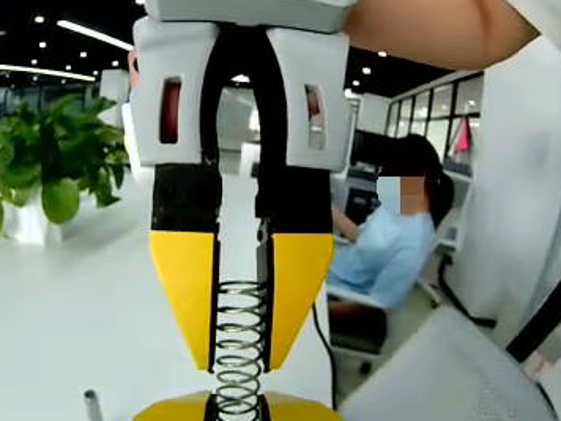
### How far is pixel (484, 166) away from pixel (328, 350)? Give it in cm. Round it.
Around 248 centimeters

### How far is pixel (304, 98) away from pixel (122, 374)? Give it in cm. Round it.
Around 32 centimeters

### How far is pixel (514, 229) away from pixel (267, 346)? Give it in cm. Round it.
Around 239 centimeters

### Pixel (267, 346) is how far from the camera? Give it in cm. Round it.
Around 10 centimeters

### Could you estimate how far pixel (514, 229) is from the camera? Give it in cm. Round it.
Around 186 centimeters

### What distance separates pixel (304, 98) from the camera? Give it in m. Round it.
Around 0.11 meters

